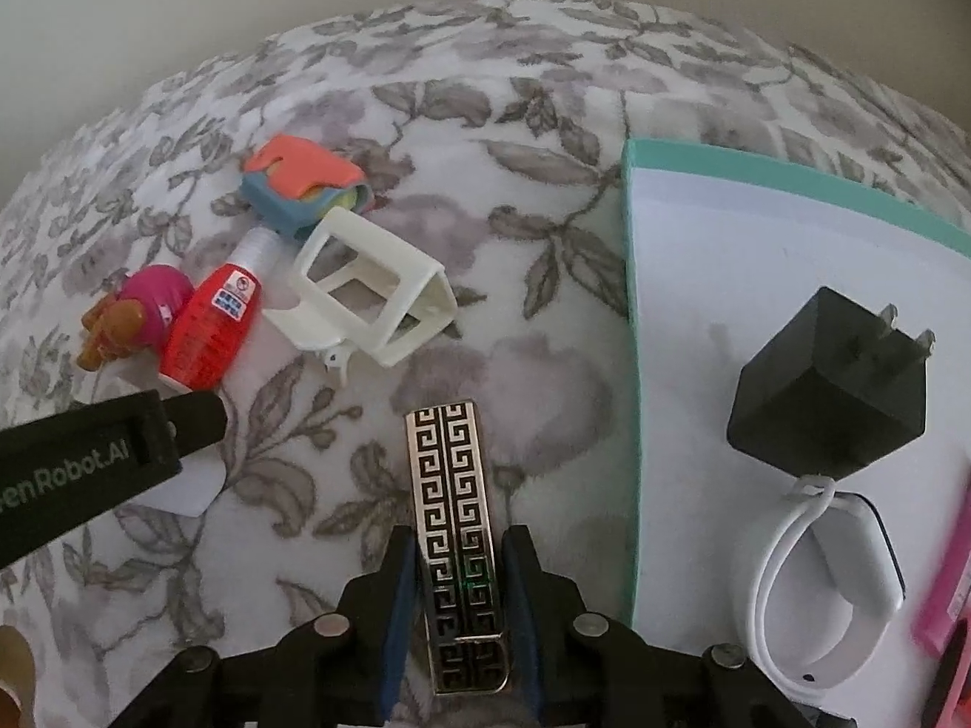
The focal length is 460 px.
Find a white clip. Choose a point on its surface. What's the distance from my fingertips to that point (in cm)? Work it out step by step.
Where the fingertips would meet: at (460, 545), depth ≈ 12.9 cm
White clip: at (396, 271), depth ≈ 12.6 cm
Ahead = object depth − fingertip depth = 12.6 − 12.9 = -0.3 cm
Right of the fingertips ≈ -1.8 cm
Down from the fingertips ≈ -8.0 cm
Total distance = √(ahead² + right² + down²) = √((-0.3)² + (-1.8)² + (-8.0)²) = 8.2 cm
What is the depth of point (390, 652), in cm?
7.6
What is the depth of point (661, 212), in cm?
14.6
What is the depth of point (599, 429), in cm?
13.0
